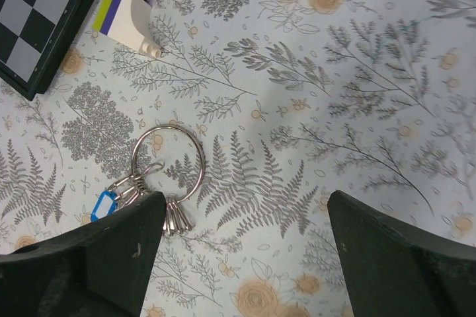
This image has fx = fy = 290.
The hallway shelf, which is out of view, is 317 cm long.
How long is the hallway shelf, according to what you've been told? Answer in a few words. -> 317 cm
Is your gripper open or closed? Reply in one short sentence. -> My gripper is open.
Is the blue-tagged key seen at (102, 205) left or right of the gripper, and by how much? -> 16.2 cm left.
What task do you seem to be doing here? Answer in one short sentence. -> I seem to be reaching to pick up a ring of keys from the table.
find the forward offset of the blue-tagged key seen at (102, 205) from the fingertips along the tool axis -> 8.5 cm.
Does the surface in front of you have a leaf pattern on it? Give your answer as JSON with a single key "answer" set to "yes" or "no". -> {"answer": "yes"}
